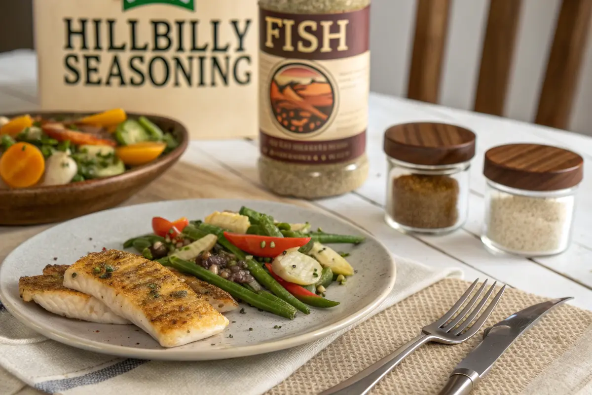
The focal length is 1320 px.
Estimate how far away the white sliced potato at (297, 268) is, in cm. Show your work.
Edges: (276, 256), (318, 281)
Real size ≈ 3.1 cm
Size in the image = √((318 − 276)² + (281 − 256)²) = 49 px
Depth = focal length × real size / size in the image = 1320 × 3.1 / 49 = 83.5 cm
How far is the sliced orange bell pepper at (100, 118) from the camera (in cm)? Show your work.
Edges: (77, 123), (125, 112)
Real size ≈ 3.9 cm
Size in the image = √((125 − 77)² + (123 − 112)²) = 49 px
Depth = focal length × real size / size in the image = 1320 × 3.9 / 49 = 105.1 cm
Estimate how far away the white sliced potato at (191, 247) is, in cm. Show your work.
Edges: (170, 256), (214, 235)
Real size ≈ 3.2 cm
Size in the image = √((214 − 170)² + (256 − 235)²) = 49 px
Depth = focal length × real size / size in the image = 1320 × 3.2 / 49 = 86.2 cm
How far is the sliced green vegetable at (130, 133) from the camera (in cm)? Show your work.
Edges: (115, 134), (148, 134)
Real size ≈ 2.6 cm
Size in the image = 148 − 115 = 33 px
Depth = focal length × real size / size in the image = 1320 × 2.6 / 33 = 104.0 cm
